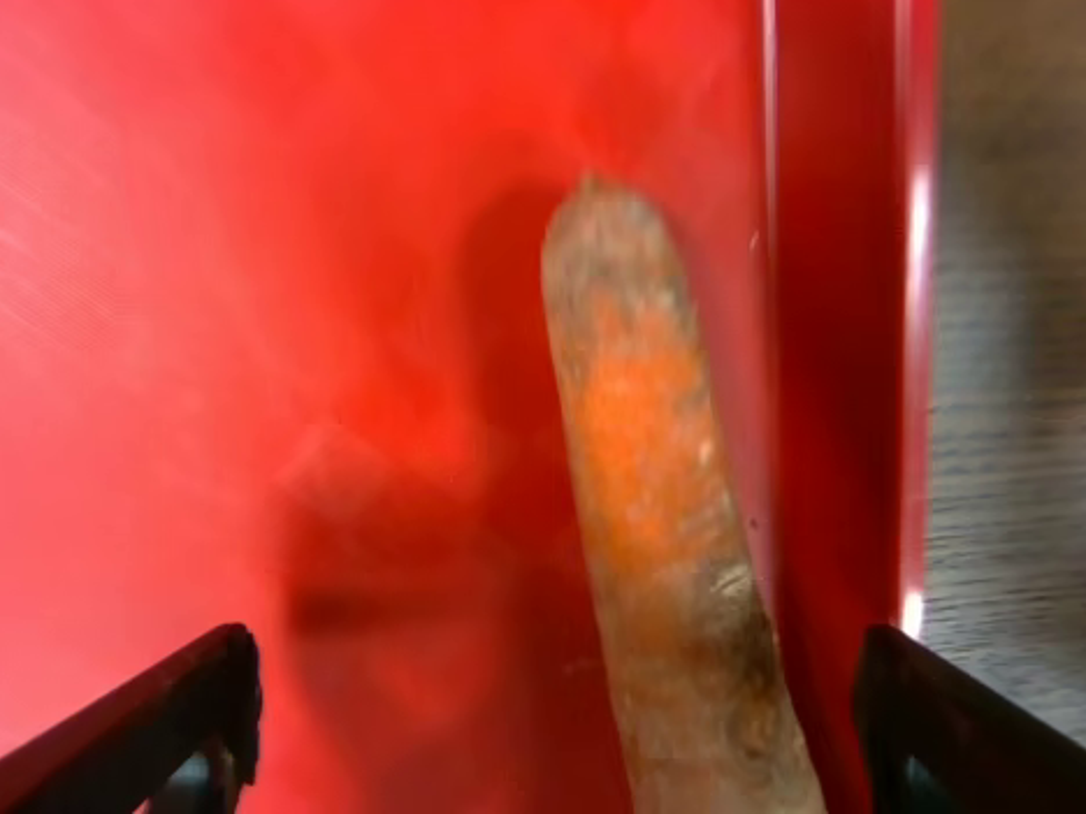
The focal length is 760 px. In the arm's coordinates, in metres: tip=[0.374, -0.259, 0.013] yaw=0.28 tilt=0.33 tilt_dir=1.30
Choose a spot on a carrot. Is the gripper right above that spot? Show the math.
Carrot: at (667, 557)
Going straight down, the gripper lands at: (535, 603)
Error right in the image ~ 0.014 m
Error up in the image ~ 0.015 m
Image right, in the arm's axes = (cos(yaw), sin(yaw)) = (cos(0.28), sin(0.28)) = (0.961, 0.276)
Image up, in the arm's axes = (-sin(yaw), cos(yaw)) = (-0.276, 0.961)
Move = error right * image right + error up * image up = 0.014 * (0.961, 0.276) + 0.015 * (-0.276, 0.961) = (0.009, 0.018) m
Goal = tip + move = (0.374, -0.259) + (0.009, 0.018) = (0.383, -0.241) m
Distance to move = sqrt(0.009**2 + 0.018**2) = 0.02012 m
Lined up (within 0.02 m)? 0.02012 >= 0.02, so no
